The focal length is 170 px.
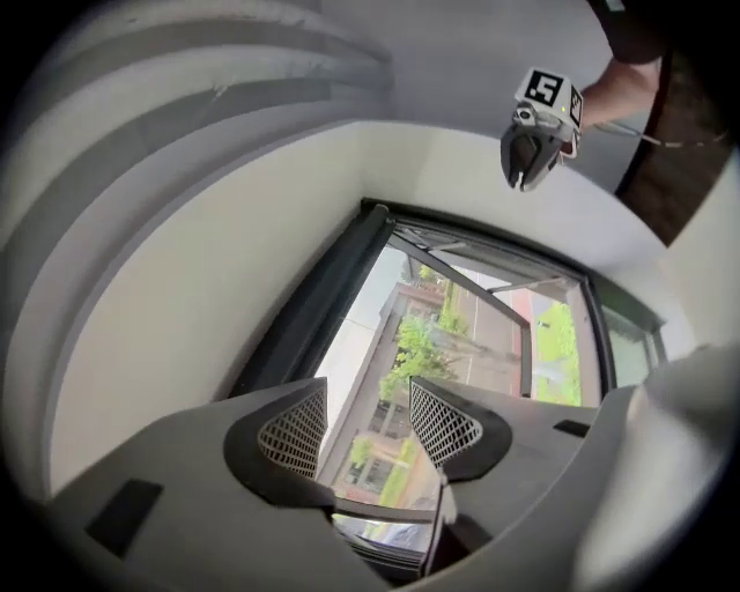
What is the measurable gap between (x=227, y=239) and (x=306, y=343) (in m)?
0.220

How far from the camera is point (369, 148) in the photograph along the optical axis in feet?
1.429

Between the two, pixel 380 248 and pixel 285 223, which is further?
pixel 380 248

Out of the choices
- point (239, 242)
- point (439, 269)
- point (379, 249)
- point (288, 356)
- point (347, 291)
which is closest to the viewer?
point (239, 242)

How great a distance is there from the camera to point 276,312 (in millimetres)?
351

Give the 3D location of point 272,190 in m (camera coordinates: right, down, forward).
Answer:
(-0.163, -0.175, 0.244)

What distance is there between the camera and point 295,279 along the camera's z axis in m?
0.382

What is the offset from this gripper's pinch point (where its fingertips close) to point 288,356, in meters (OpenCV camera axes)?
(-0.154, 0.058, 0.179)

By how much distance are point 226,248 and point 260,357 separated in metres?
0.210

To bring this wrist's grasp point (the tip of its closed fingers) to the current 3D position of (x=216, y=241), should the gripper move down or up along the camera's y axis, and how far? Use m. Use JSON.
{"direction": "up", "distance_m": 0.127}

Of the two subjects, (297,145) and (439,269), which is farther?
(439,269)

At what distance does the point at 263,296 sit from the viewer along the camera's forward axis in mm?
304

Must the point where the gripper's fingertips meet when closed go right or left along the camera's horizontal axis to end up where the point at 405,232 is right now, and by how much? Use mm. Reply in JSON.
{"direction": "right", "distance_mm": 114}

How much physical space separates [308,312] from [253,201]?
0.223 meters

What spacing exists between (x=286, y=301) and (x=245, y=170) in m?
0.267

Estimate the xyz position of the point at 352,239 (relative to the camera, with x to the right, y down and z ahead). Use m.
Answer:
(-0.049, -0.152, 0.468)

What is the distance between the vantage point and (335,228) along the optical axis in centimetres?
47.7

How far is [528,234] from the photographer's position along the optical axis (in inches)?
16.56

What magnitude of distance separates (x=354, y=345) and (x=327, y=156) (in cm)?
44.4

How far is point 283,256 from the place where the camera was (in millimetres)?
326

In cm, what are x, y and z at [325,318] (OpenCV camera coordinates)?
(-9.2, 4.9, 35.5)

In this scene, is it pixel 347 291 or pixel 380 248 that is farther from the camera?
pixel 380 248

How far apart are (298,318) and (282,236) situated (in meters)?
0.163

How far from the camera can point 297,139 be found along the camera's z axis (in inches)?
9.50

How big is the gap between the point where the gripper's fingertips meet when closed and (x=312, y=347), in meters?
0.249

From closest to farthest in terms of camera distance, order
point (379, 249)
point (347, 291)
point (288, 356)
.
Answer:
point (288, 356), point (347, 291), point (379, 249)

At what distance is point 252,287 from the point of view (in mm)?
274
